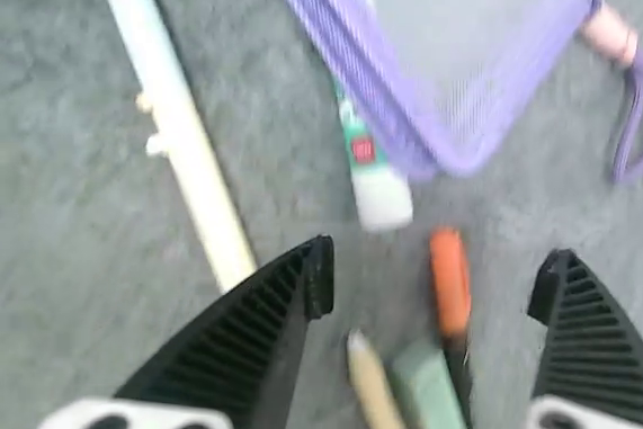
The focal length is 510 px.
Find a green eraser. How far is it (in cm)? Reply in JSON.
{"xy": [423, 389], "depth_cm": 21.1}
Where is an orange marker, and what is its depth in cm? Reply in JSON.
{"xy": [448, 264], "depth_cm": 21.6}
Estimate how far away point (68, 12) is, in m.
0.147
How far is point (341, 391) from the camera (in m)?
0.200
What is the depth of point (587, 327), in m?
0.094
